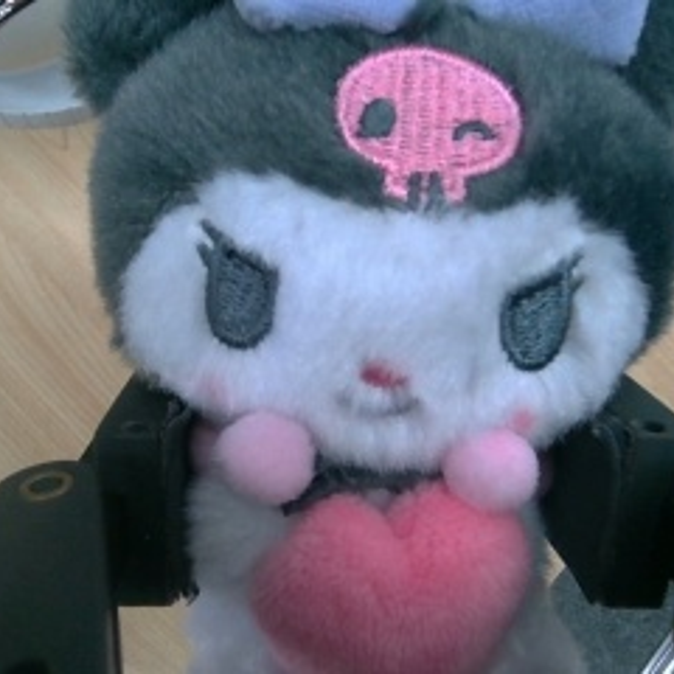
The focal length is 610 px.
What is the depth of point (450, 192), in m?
0.07
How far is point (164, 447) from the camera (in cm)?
7.1
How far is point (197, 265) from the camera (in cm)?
7.0
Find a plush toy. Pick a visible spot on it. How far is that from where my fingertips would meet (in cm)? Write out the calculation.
Where the fingertips would meet: pixel (359, 372), depth ≈ 11.2 cm
Plush toy: pixel (391, 197), depth ≈ 6.6 cm
Forward = object depth - fingertip depth = 6.6 - 11.2 = -4.6 cm
Right of the fingertips ≈ 0.0 cm
Down from the fingertips ≈ -2.1 cm
Straight-line distance = √(forward² + right² + down²) = √((-4.6)² + 0.0² + (-2.1)²) = 5.1 cm
